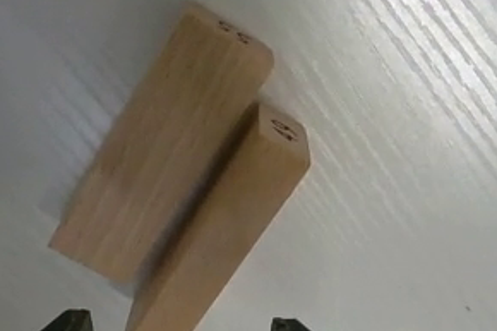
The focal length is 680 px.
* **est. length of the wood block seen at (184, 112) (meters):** 0.07
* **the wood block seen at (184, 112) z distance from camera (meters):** 0.16
